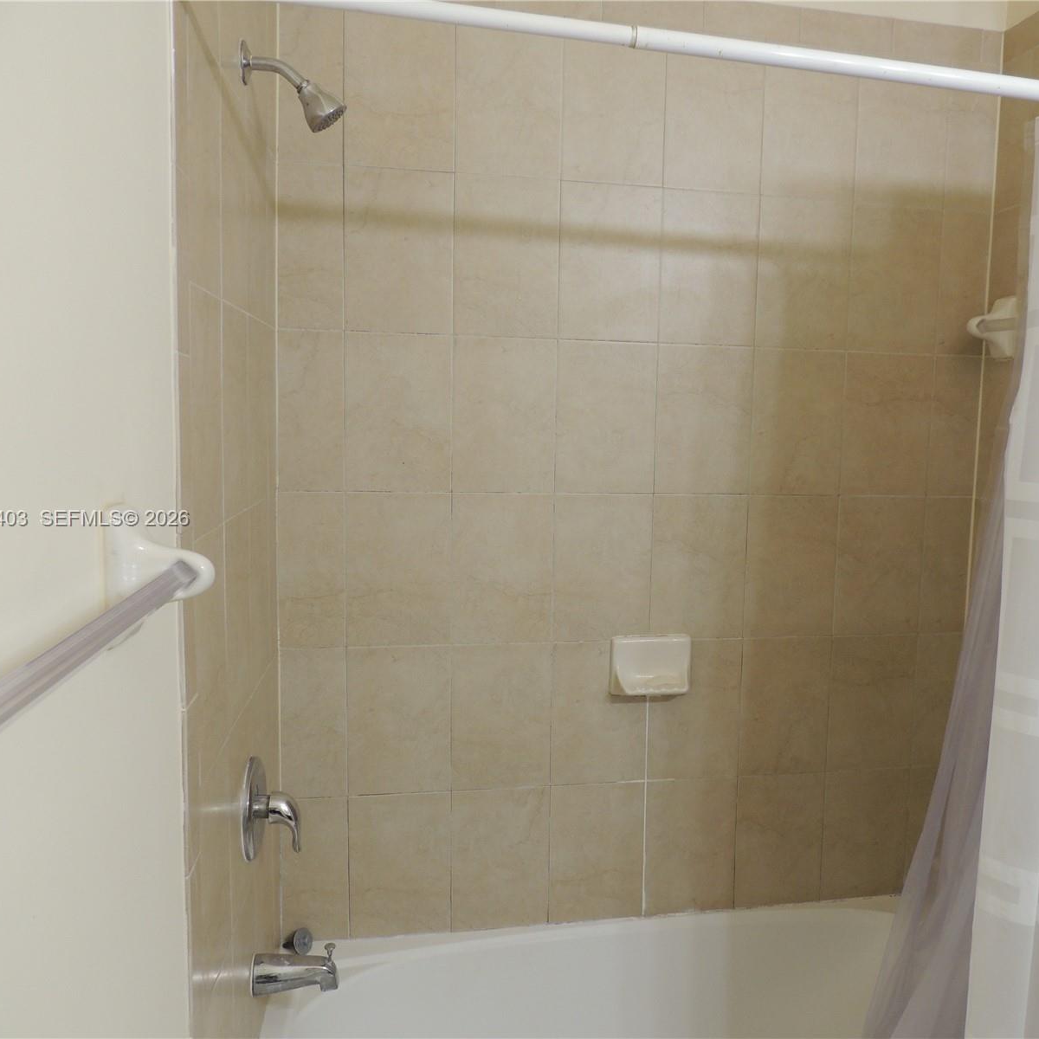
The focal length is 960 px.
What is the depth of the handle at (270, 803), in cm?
156.2
